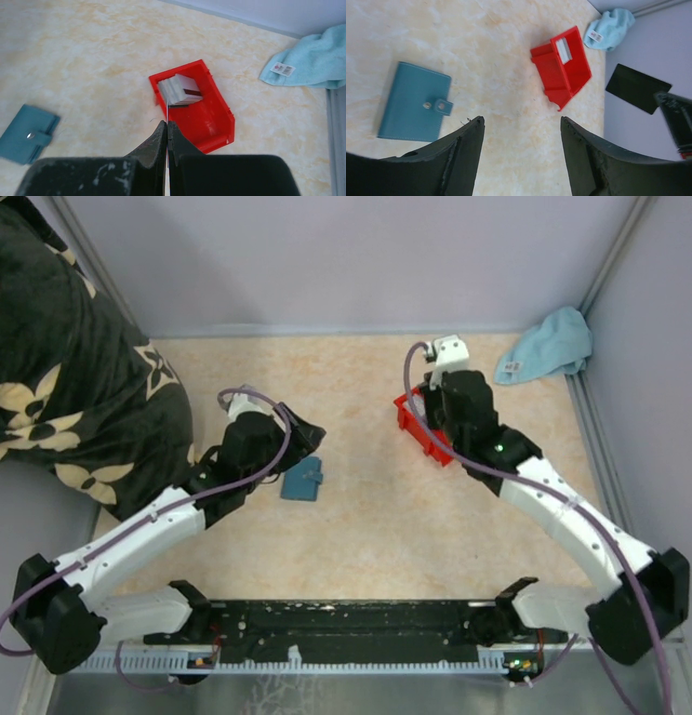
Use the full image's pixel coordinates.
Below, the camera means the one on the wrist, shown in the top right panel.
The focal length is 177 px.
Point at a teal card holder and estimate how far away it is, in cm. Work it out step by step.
Location: (413, 102)
Opposite edges: (409, 140), (429, 69)
Span in the image = sqrt((429 - 409)^2 + (140 - 69)^2) = 74 px
Real span: about 10.3 cm
Depth = focal length * real span / span in the image = 177 * 10.3 / 74 = 24.6 cm
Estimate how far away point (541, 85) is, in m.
0.454
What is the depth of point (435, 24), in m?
0.285
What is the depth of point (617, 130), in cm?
72.5
